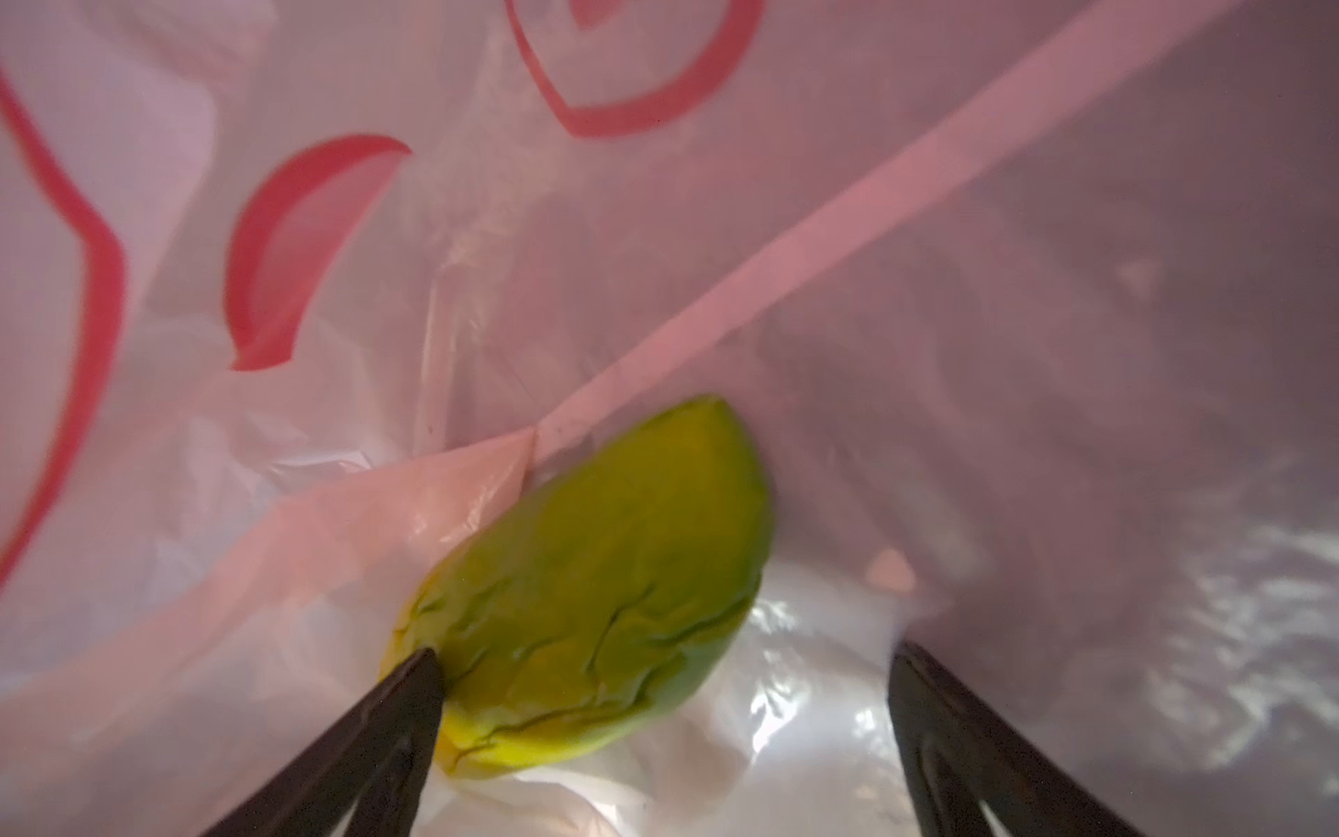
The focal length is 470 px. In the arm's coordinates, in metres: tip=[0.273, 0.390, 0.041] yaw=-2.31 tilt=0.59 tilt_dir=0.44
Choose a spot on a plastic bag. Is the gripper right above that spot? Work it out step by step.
Plastic bag: pixel (942, 289)
Spot straight below the gripper: (656, 676)
Offset right in the image ~ 0.039 m
Offset up in the image ~ 0.071 m
Image right, in the arm's axes = (cos(yaw), sin(yaw)) = (cos(-2.31), sin(-2.31)) = (-0.674, -0.739)
Image up, in the arm's axes = (-sin(yaw), cos(yaw)) = (0.739, -0.674)
Move = offset right * image right + offset up * image up = 0.039 * (-0.674, -0.739) + 0.071 * (0.739, -0.674) = (0.026, -0.077) m
New position = tip + move = (0.273, 0.390) + (0.026, -0.077) = (0.299, 0.313) m
Length of the move = sqrt(0.026**2 + (-0.077)**2) = 0.081 m
Lined up (within 0.02 m)? 0.081 >= 0.02, so no
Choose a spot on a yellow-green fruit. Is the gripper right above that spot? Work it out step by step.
Yellow-green fruit: pixel (602, 580)
Spot straight below the gripper: (656, 676)
Offset right in the image ~ -0.009 m
Offset up in the image ~ 0.020 m
Image right, in the arm's axes = (cos(yaw), sin(yaw)) = (cos(-2.31), sin(-2.31)) = (-0.674, -0.739)
Image up, in the arm's axes = (-sin(yaw), cos(yaw)) = (0.739, -0.674)
Move = offset right * image right + offset up * image up = -0.009 * (-0.674, -0.739) + 0.020 * (0.739, -0.674) = (0.021, -0.007) m
New position = tip + move = (0.273, 0.390) + (0.021, -0.007) = (0.294, 0.383) m
Length of the move = sqrt(0.021**2 + (-0.007)**2) = 0.022 m
Lined up (within 0.02 m)? 0.022 >= 0.02, so no
